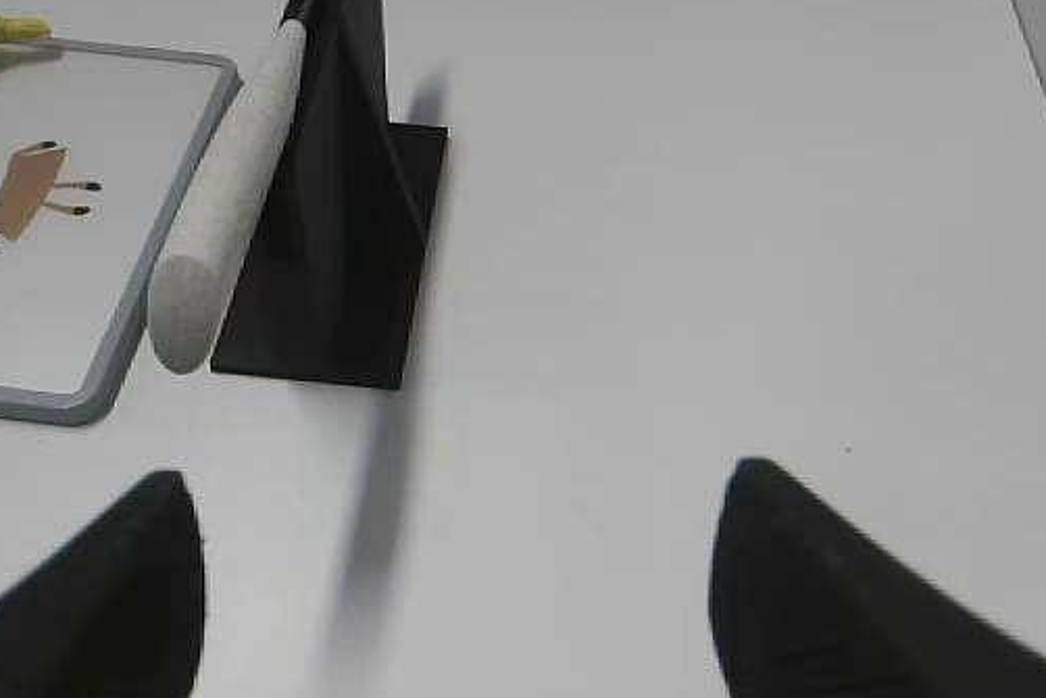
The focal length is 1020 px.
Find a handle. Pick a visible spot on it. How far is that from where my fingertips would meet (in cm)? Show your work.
Where the fingertips would meet: at (464, 549), depth ≈ 12.1 cm
Handle: at (194, 273), depth ≈ 25.3 cm
Forward = object depth − fingertip depth = 25.3 − 12.1 = 13.2 cm
Right of the fingertips ≈ -6.8 cm
Down from the fingertips ≈ -4.1 cm
Total distance = √(forward² + right² + down²) = √(13.2² + (-6.8)² + (-4.1)²) = 15.4 cm
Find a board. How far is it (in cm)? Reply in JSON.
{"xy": [23, 190], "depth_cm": 46.2}
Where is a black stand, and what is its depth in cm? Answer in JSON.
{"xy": [319, 311], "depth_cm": 38.1}
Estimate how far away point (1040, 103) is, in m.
0.52
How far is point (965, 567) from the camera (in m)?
0.37
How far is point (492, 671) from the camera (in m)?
0.34
